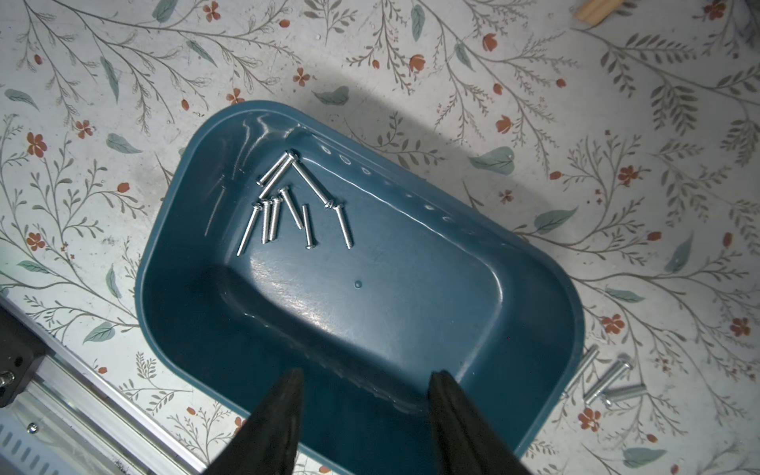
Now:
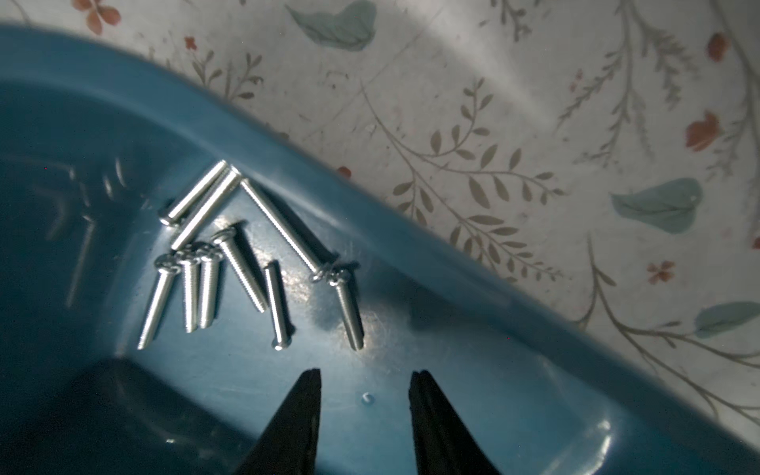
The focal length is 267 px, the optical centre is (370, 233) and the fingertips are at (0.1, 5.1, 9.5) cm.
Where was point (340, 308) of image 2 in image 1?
[339, 223]
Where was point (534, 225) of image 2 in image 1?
[433, 176]
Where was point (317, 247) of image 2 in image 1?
[326, 193]
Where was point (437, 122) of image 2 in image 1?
[379, 131]
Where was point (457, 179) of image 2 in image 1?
[392, 156]
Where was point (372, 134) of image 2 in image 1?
[350, 139]
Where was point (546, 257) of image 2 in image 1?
[444, 193]
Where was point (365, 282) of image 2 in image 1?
[350, 210]
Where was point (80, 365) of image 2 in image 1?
[208, 265]
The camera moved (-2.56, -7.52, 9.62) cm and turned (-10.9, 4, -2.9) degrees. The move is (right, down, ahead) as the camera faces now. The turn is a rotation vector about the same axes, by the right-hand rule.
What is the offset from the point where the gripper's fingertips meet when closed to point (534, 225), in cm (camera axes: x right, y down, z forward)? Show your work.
Match in image 1: (433, 176)
Lens distortion: small
Corrected for the turn = (433, 176) rotated by (10.9, -4, 2.9) degrees = (421, 124)
Parallax in x = 421 - 534 = -113 px
Pixels from centre = 421 - 370 = 51 px
Depth = (focal length * move right - pixels from centre * move ahead) / parallax = (267 * (-2.56) - 51 * 9.62) / (-113) = (-683.52 - 490.62) / (-113) = -1174.14 / (-113) = 10.4 cm
Right of the camera = (x - centre x) * depth / focal length = (534 - 370) * 10.4 / 267 = 6.4 cm
Down from the camera = (y - centre y) * depth / focal length = (225 - 233) * 10.4 / 267 = -0.3 cm
Offset = (right, down, depth) - fingertips = (6.4, -0.3, 10.4) - (0.1, 5.1, 9.5) = (6.3, -5.4, 0.9) cm
Between the fingers? no
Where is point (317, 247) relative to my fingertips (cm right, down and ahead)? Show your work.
Match in image 1: (326, 193)
Lens distortion: small
Corrected for the turn = (326, 193) rotated by (10.9, -4, 2.9) degrees = (307, 135)
Parallax in y = 135 - 247 = -112 px
Pixels from centre = 135 - 233 = -98 px
Depth = (focal length * move down - pixels from centre * move ahead) / parallax = (267 * (-7.52) - (-98) * 9.62) / (-112) = (-2007.84 - (-942.76)) / (-112) = -1065.08 / (-112) = 9.5 cm
Right of the camera = (x - centre x) * depth / focal length = (317 - 370) * 9.5 / 267 = -1.9 cm
Down from the camera = (y - centre y) * depth / focal length = (247 - 233) * 9.5 / 267 = 0.5 cm
Offset = (right, down, depth) - fingertips = (-1.9, 0.5, 9.5) - (0.1, 5.1, 9.5) = (-2.0, -4.6, 0.0) cm
Between the fingers? no
